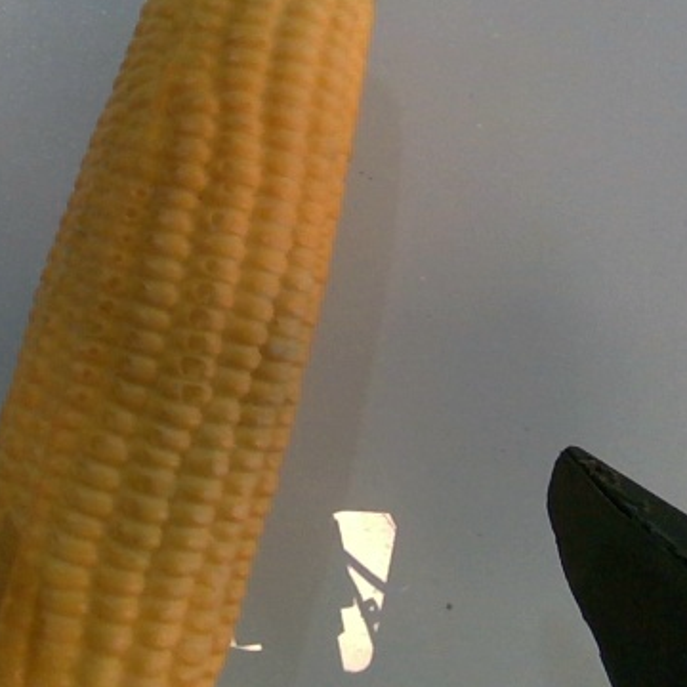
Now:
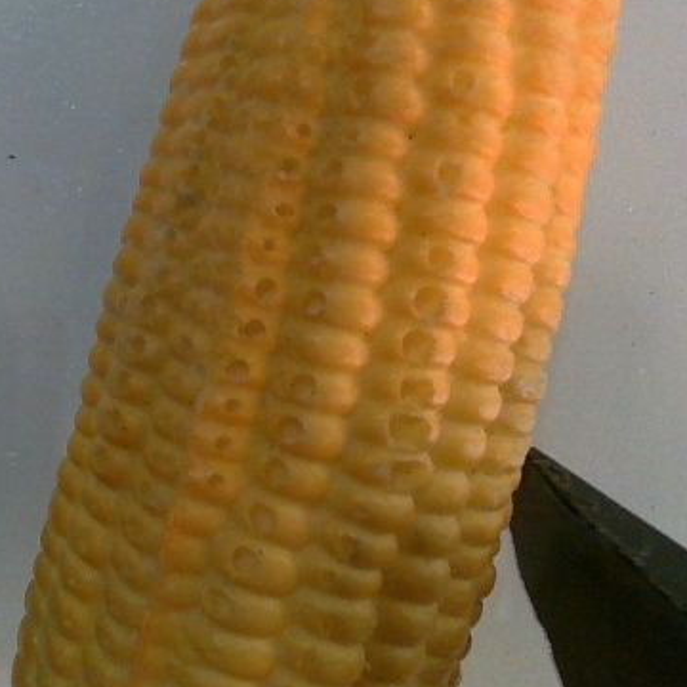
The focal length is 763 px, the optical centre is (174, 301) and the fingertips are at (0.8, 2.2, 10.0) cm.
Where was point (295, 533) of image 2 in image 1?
[127, 427]
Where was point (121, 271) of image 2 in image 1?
[43, 278]
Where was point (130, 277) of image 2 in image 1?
[47, 281]
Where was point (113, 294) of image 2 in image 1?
[38, 292]
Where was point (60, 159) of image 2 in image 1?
[21, 208]
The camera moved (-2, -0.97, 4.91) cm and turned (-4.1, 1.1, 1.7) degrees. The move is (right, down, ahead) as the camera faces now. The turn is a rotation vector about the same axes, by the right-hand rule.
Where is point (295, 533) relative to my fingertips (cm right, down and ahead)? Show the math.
Same point in image 1: (127, 427)
Lens distortion: small
Without the rotation = (127, 427) rotated by (4.1, -1.1, -1.7) degrees = (116, 373)
Disparity in x = 116 − 295 = -179 px
Pixels from centre = 116 − 174 = -58 px
Depth = (focal length × move right − pixels from centre × move ahead) ÷ disparity = (763 × (-2) − (-58) × 4.91) ÷ (-179) = (-1526 − (-284.78)) ÷ (-179) = -1241.22 ÷ (-179) = 6.9 cm
Right of the camera = (x − centre x) × depth ÷ focal length = (295 − 174) × 6.9 ÷ 763 = 1.1 cm
Down from the camera = (y − centre y) × depth ÷ focal length = (533 − 301) × 6.9 ÷ 763 = 2.1 cm
Offset = (right, down, depth) − fingertips = (1.1, 2.1, 6.9) − (0.8, 2.2, 10.0) = (0.3, -0.1, -3.1) cm
Between the fingers? maybe
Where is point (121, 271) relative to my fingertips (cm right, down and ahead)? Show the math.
Same point in image 1: (43, 278)
Lens distortion: small
Without the rotation = (43, 278) rotated by (4.1, -1.1, -1.7) degrees = (26, 227)
Disparity in x = 26 − 121 = -95 px
Pixels from centre = 26 − 174 = -148 px
Depth = (focal length × move right − pixels from centre × move ahead) ÷ disparity = (763 × (-2) − (-148) × 4.91) ÷ (-95) = (-1526 − (-726.68)) ÷ (-95) = -799.32 ÷ (-95) = 8.4 cm
Right of the camera = (x − centre x) × depth ÷ focal length = (121 − 174) × 8.4 ÷ 763 = -0.6 cm
Down from the camera = (y − centre y) × depth ÷ focal length = (271 − 301) × 8.4 ÷ 763 = -0.3 cm
Offset = (right, down, depth) − fingertips = (-0.6, -0.3, 8.4) − (0.8, 2.2, 10.0) = (-1.4, -2.5, -1.6) cm
Between the fingers? no
